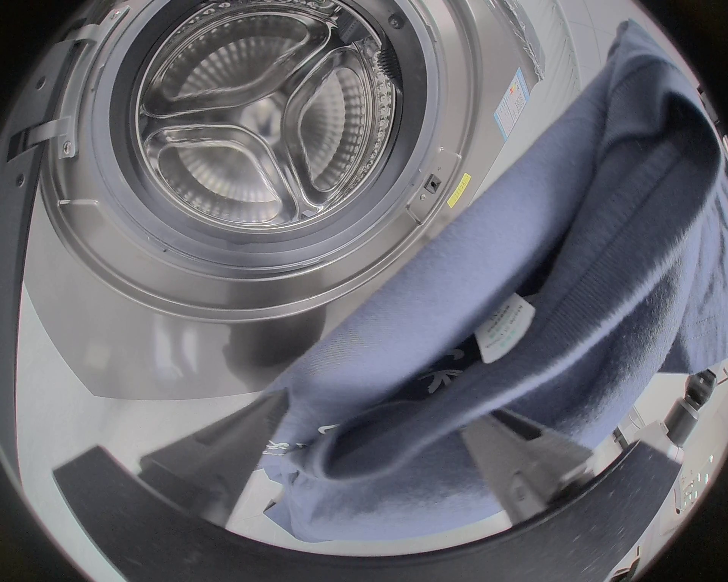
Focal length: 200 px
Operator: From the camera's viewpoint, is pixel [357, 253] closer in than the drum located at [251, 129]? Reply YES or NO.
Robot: YES
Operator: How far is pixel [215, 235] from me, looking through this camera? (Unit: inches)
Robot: 7.4 in
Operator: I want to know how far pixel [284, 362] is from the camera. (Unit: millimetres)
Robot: 311 mm
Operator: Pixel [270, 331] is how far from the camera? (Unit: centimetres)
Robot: 24.8 cm
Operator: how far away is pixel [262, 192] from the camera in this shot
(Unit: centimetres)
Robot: 37.8 cm
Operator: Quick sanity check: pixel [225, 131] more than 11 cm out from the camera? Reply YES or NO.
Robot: YES
